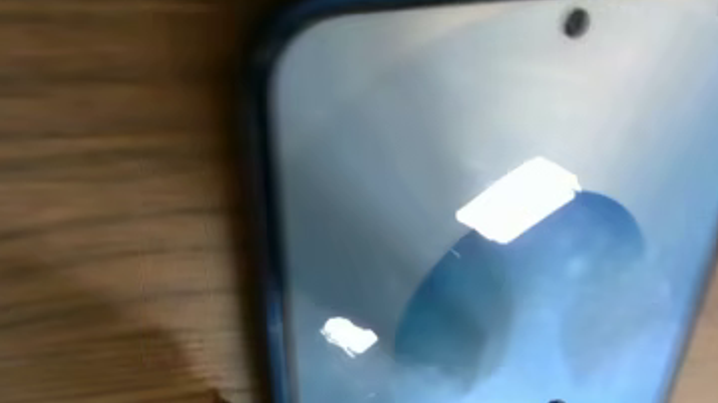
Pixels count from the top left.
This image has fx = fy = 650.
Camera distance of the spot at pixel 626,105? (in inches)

3.3

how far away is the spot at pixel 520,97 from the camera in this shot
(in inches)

3.0

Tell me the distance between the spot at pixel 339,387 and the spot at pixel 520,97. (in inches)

1.8

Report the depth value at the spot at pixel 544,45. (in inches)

2.9

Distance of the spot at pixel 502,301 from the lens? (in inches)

3.7

